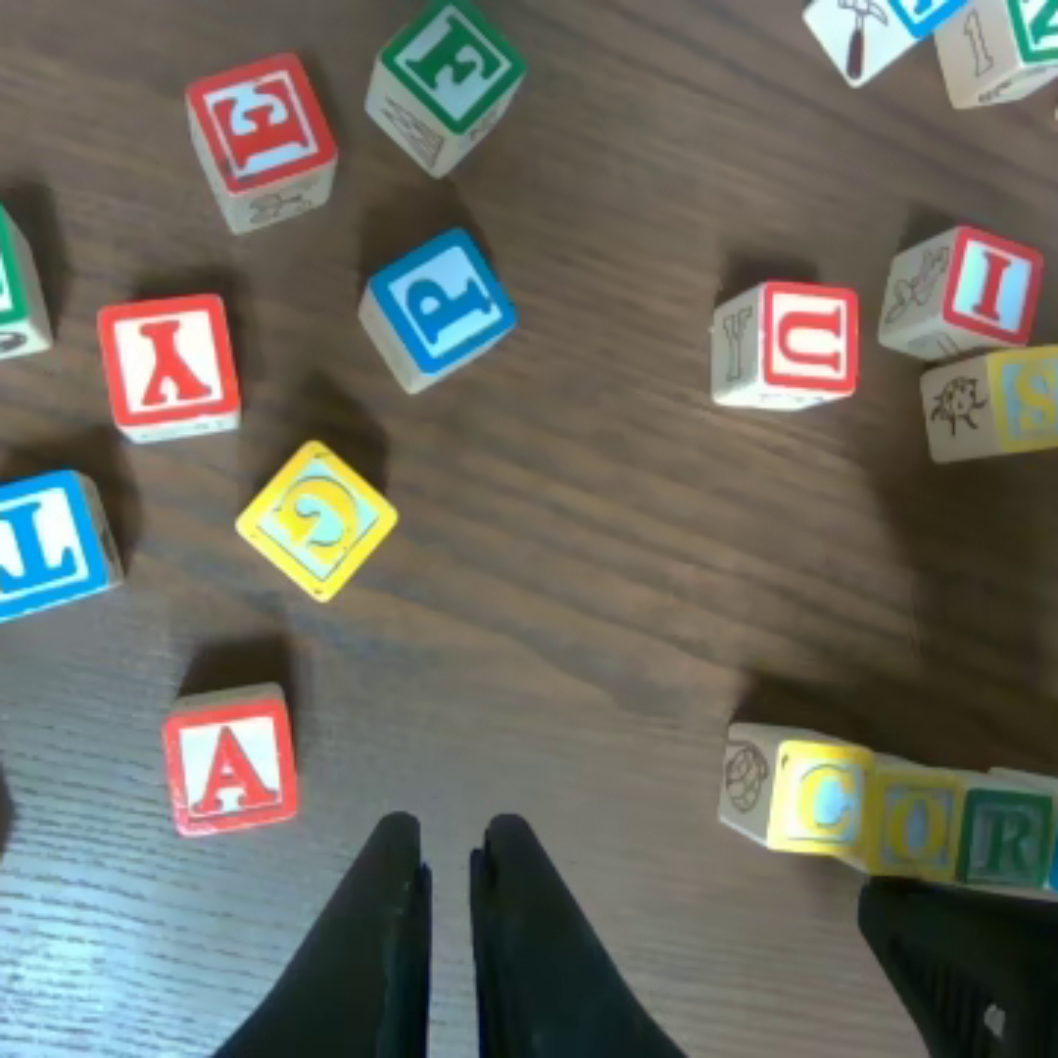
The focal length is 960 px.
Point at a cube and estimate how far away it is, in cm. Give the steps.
Position in the image: (433, 304)
Edge pixels: (403, 261), (466, 360)
Size in the image = sqrt((466 - 403)**2 + (360 - 261)**2) = 117 px
Real size ~ 3.0 cm
Distance = focal length * real size / size in the image = 960 * 3.0 / 117 = 24.6 cm
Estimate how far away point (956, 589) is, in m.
0.307
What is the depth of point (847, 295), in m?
0.268
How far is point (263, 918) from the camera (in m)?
0.262
